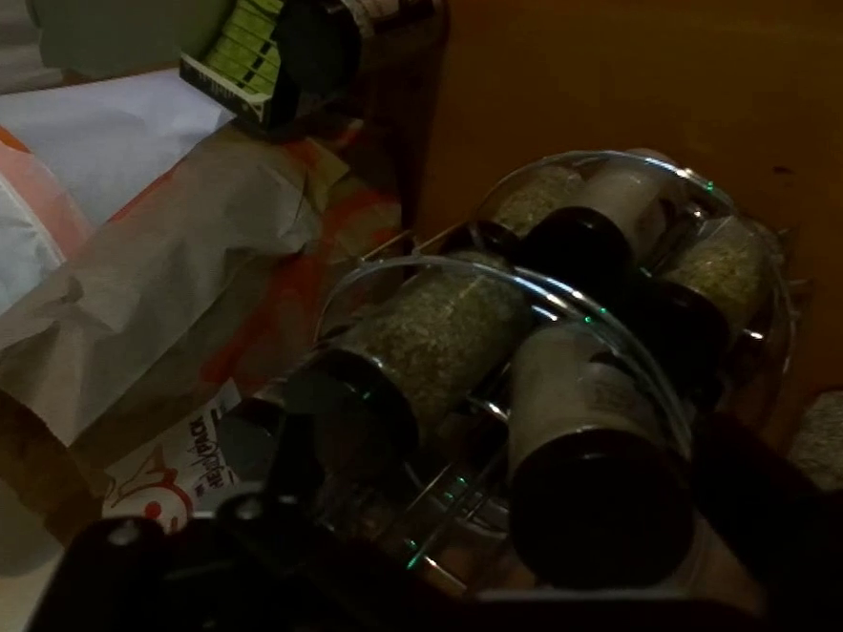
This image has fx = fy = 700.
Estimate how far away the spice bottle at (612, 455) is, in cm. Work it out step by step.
Actual span ≈ 3.9 cm
Edge pixels: (508, 458), (671, 454)
Span in the image = √((671 − 508)² + (458 − 454)²) = 163 px
Depth = focal length × actual span / span in the image = 700 × 3.9 / 163 = 16.7 cm
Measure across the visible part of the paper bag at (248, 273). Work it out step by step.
Actual span ≈ 27.0 cm
Edge pixels: (9, 483), (378, 160)
Span in the image = √((378 − 9)² + (483 − 160)²) = 490 px
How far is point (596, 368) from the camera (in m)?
0.204
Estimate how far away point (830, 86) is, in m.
0.294
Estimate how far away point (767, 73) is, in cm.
30.6
